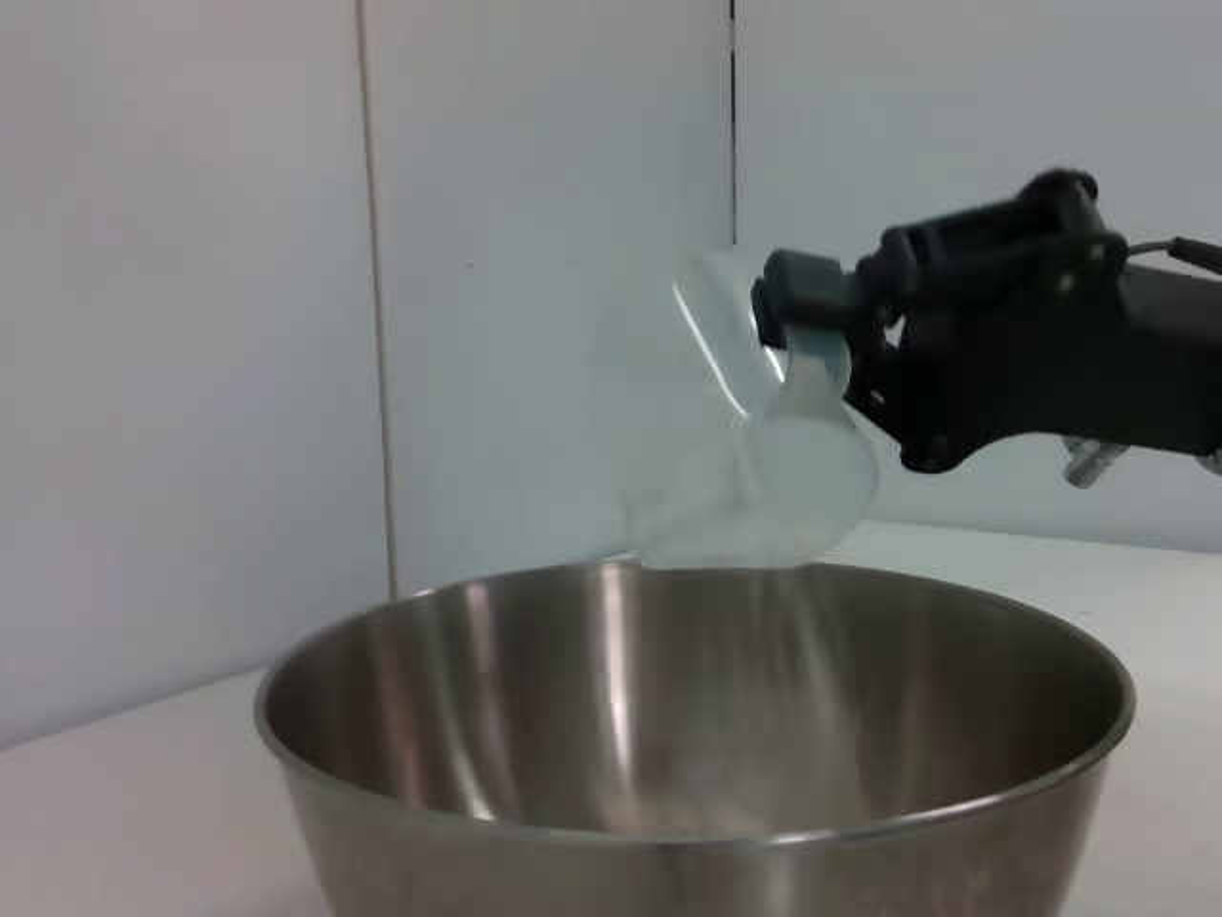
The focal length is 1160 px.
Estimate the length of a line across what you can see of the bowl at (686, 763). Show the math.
Physical span ≈ 18.1 cm
Edges: (264, 740), (1121, 740)
Apparent span = 1121 - 264 = 857 px
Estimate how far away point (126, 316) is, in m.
0.54
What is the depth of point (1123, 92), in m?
0.76
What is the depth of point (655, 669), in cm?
38.7
